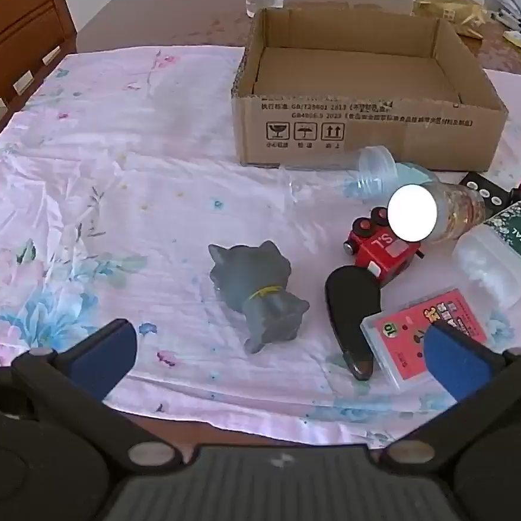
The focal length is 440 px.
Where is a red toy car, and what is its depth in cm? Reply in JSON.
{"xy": [376, 250], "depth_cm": 31.2}
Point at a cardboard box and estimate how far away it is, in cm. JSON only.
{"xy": [327, 82], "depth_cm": 49.8}
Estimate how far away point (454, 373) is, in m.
0.12
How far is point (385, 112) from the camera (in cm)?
36.2
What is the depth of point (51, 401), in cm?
6.9
